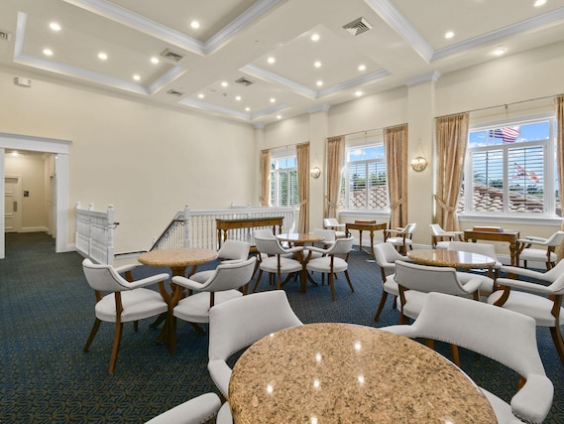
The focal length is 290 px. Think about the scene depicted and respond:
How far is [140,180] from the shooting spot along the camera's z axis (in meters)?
8.27

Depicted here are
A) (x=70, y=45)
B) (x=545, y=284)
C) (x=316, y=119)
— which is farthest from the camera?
(x=316, y=119)

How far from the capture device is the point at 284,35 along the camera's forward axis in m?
5.05

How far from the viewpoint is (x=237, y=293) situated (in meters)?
2.76

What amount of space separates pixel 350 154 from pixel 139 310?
7.66 m

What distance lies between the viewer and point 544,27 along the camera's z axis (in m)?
5.00

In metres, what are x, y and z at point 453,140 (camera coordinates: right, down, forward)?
(3.76, -1.57, 6.51)

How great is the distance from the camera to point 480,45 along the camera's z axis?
563 cm

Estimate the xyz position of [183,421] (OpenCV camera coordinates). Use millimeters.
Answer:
(-307, 654, 916)

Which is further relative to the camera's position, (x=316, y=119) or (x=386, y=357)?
(x=316, y=119)

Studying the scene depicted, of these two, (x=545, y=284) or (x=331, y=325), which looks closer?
(x=331, y=325)

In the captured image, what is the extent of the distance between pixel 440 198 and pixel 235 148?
266 inches

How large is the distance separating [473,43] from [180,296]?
6810mm

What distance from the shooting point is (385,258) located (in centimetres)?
338

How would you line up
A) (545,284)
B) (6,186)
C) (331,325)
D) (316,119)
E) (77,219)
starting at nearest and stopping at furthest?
(331,325) < (545,284) < (77,219) < (316,119) < (6,186)

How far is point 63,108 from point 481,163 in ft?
31.9

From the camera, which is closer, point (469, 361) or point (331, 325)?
point (331, 325)

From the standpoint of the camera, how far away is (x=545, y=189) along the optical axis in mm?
5722

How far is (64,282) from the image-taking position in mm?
4701

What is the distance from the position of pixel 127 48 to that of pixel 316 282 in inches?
222

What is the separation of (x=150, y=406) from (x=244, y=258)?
1.79 meters

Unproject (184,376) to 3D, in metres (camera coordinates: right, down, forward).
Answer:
(-0.75, 1.27, 2.26)

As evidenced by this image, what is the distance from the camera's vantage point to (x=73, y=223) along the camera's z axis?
7.17m
